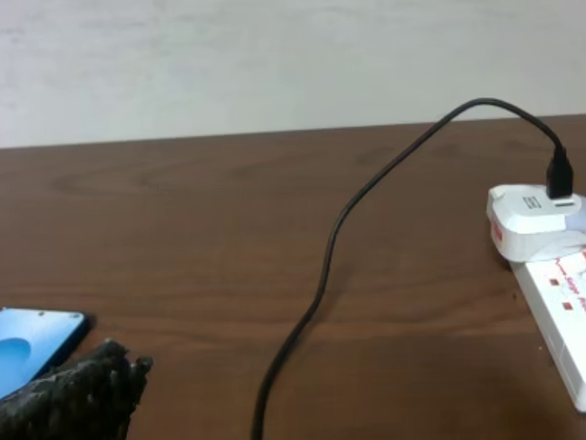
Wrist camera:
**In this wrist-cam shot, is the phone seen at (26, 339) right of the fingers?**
No

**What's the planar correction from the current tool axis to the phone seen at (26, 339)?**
Left 9.0 in, down 5.8 in

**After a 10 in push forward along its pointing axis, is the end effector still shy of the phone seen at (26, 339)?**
No

